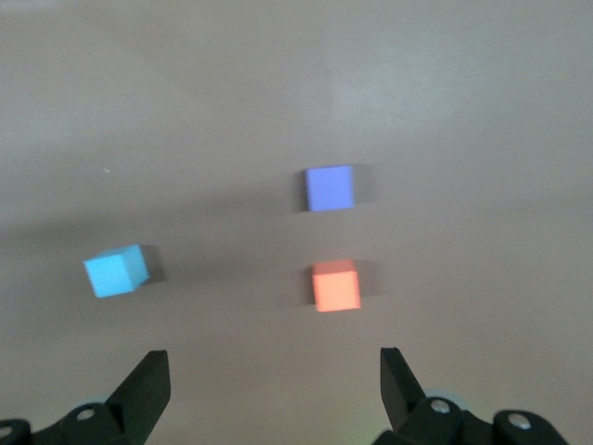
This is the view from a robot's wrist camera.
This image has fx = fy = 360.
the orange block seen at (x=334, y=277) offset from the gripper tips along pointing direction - 37.1 cm.
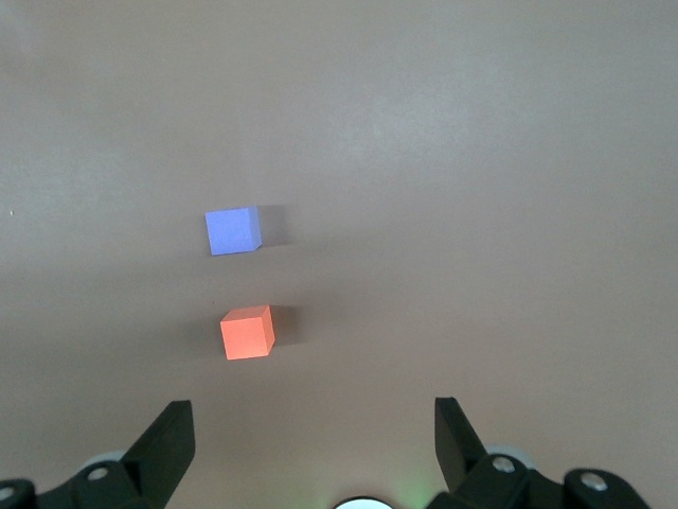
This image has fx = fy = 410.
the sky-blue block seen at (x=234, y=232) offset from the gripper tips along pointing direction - 40.9 cm.
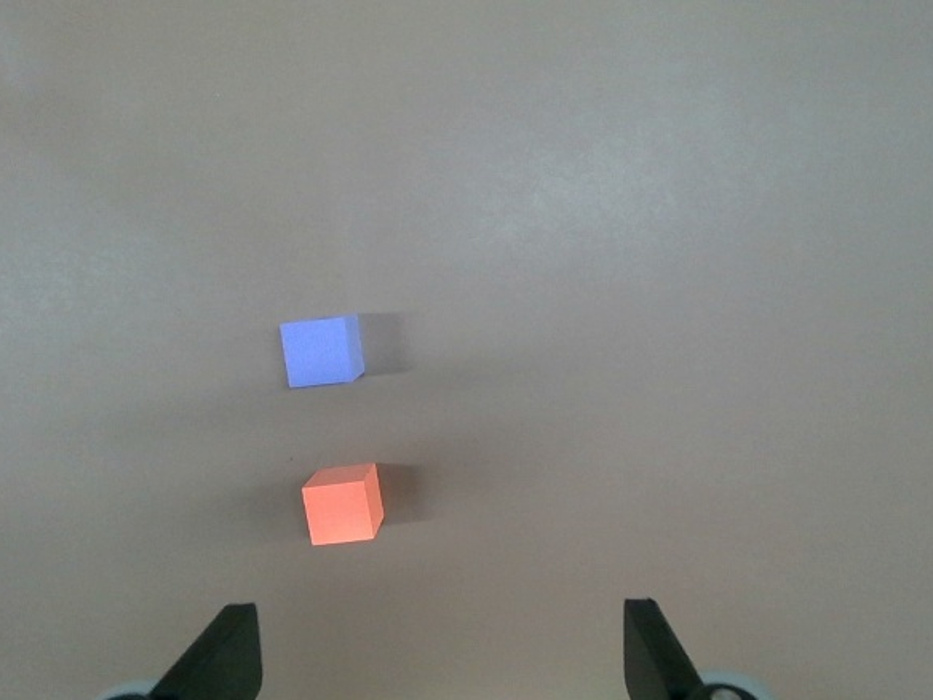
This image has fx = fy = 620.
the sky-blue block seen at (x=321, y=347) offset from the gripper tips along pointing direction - 41.0 cm.
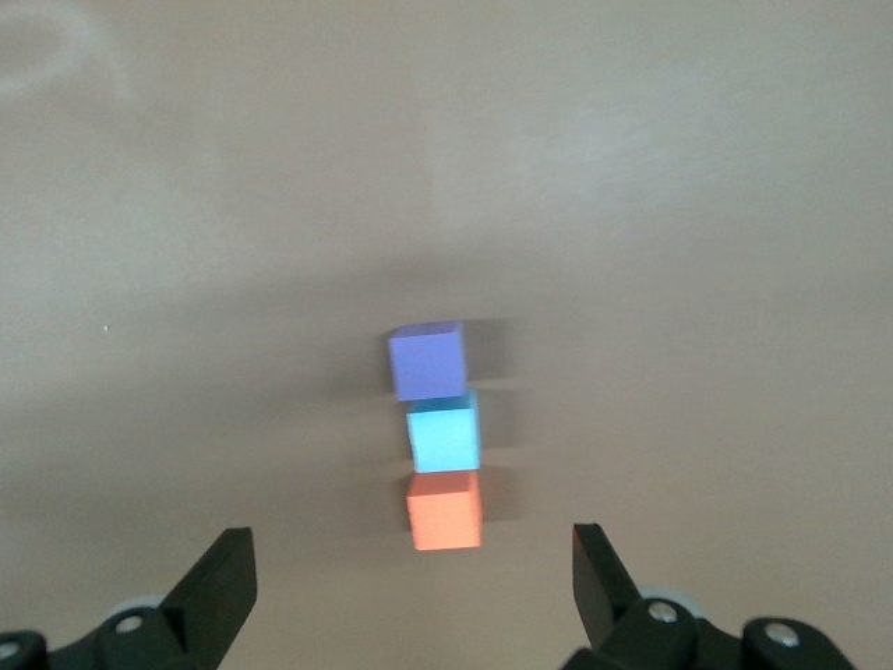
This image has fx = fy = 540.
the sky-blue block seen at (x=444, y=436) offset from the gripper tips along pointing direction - 34.0 cm.
